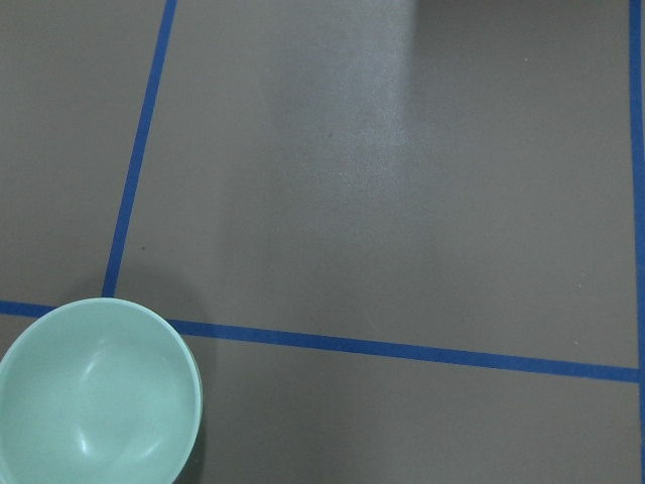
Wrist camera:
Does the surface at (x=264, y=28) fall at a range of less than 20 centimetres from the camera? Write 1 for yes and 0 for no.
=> 0
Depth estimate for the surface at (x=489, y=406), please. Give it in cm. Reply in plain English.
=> Seen from the camera, the surface at (x=489, y=406) lies at a depth of 33.6 centimetres.
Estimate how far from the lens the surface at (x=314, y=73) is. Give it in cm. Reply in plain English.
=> In this image, the depth of the surface at (x=314, y=73) is roughly 39.6 centimetres.
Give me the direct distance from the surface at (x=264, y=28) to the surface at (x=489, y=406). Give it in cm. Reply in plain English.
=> A straight line from the surface at (x=264, y=28) to the surface at (x=489, y=406) would be 35.6 centimetres long.
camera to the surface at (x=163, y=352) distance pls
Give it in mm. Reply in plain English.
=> Seen from the camera, the surface at (x=163, y=352) lies at a depth of 328 millimetres.
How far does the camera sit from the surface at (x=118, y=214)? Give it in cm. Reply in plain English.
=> Relative to the camera, the surface at (x=118, y=214) sits at a depth of 37.4 centimetres.
